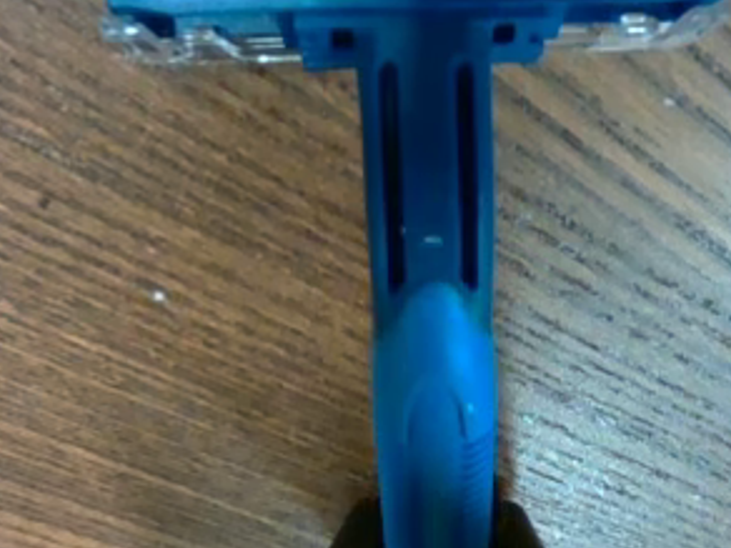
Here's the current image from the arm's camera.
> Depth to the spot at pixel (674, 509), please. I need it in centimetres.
roughly 10.0 cm
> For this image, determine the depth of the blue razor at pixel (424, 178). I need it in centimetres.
roughly 6.4 cm
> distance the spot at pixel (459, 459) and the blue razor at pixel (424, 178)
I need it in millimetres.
roughly 26 mm
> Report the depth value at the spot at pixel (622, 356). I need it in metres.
roughly 0.086 m
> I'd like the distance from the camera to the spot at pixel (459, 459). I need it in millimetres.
roughly 72 mm
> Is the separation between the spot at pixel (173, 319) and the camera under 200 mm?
yes
